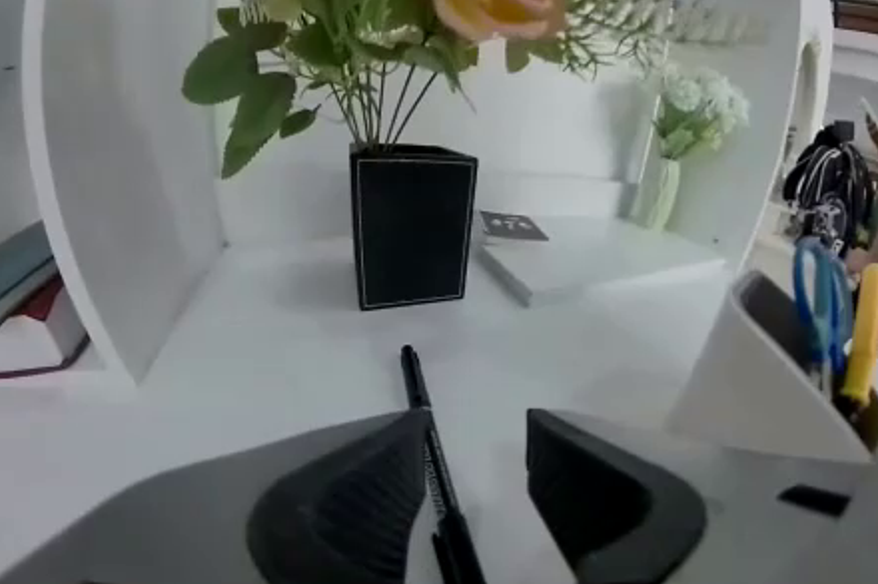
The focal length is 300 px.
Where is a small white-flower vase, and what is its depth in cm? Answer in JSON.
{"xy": [661, 184], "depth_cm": 45.1}
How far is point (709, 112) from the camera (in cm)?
33.1
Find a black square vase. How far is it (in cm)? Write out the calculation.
Position in the image: (412, 194)
Edge pixels: (353, 229), (472, 223)
Size in the image = sqrt((472 - 353)**2 + (229 - 223)**2) = 119 px
Actual size ~ 8.6 cm
Depth = focal length * actual size / size in the image = 300 * 8.6 / 119 = 21.7 cm
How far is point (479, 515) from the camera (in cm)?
10.8
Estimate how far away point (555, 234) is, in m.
0.390
